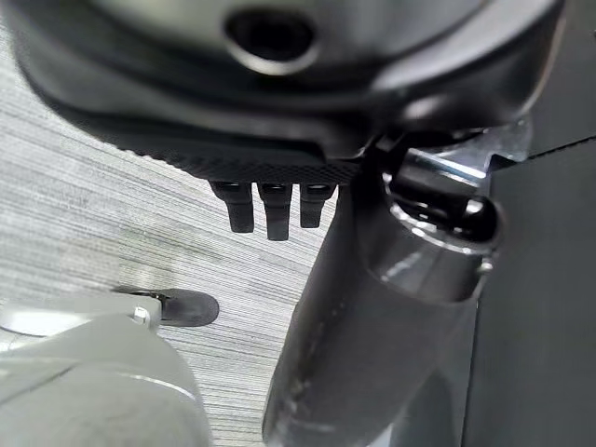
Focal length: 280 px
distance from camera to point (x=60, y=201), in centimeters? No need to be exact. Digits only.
49

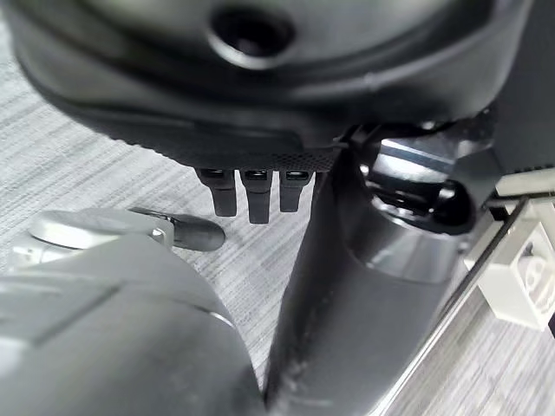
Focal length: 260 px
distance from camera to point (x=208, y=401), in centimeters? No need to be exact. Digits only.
10

